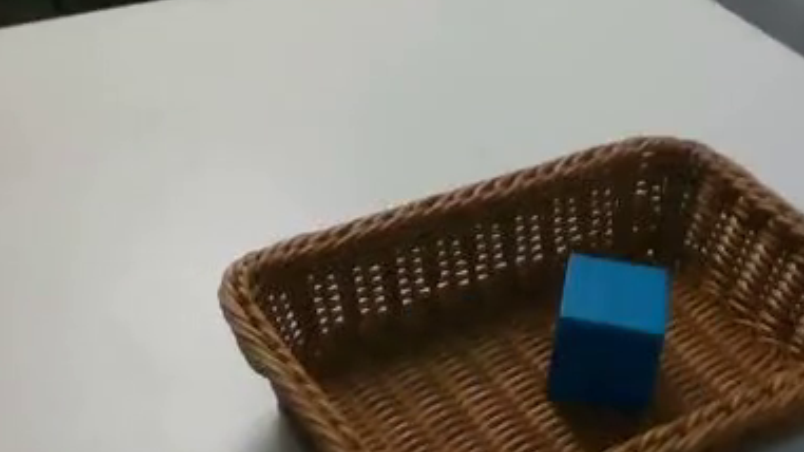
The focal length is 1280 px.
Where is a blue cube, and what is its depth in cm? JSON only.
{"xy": [613, 311], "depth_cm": 58.7}
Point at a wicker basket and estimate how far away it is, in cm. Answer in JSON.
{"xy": [397, 328], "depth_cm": 64.4}
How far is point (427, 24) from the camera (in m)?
0.92
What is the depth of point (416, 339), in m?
0.64
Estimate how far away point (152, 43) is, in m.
0.86
